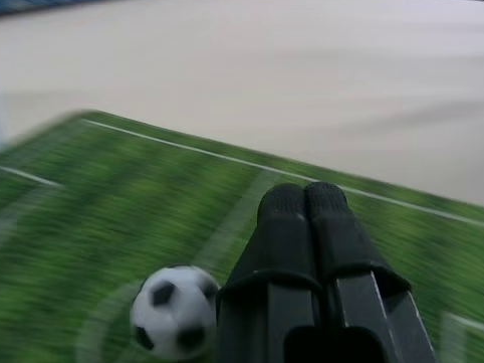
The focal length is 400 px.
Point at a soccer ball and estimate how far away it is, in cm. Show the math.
Pixel: (174, 312)
Edges: (169, 360), (177, 267)
Span in pixels = sqrt((177 - 169)**2 + (360 - 267)**2) = 93 px
Actual span ~ 2.3 cm
Distance = focal length * actual span / span in pixels = 400 * 2.3 / 93 = 9.9 cm
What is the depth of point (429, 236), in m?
0.15
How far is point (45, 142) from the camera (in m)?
0.20
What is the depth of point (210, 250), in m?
0.14
